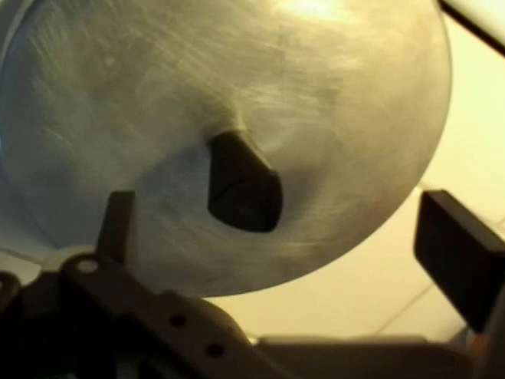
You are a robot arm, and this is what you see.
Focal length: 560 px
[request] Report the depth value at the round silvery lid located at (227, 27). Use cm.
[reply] 16.5cm
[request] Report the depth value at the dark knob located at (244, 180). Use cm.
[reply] 15.7cm
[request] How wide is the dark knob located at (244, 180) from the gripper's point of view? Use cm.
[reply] 2.1cm
